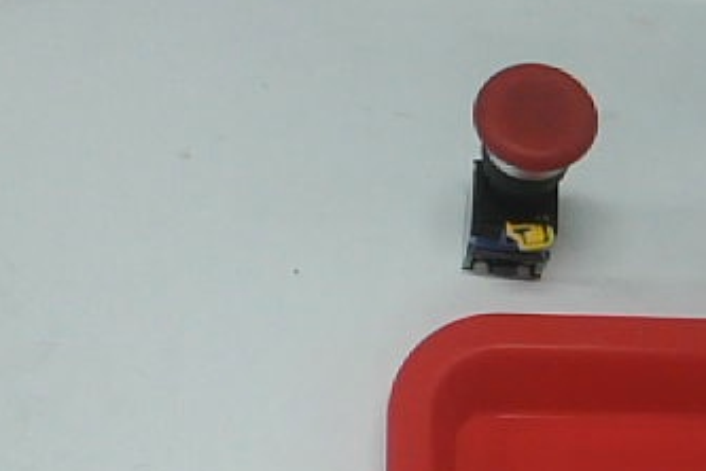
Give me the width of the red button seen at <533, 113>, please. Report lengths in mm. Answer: 38 mm
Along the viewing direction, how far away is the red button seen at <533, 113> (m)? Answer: 0.321 m
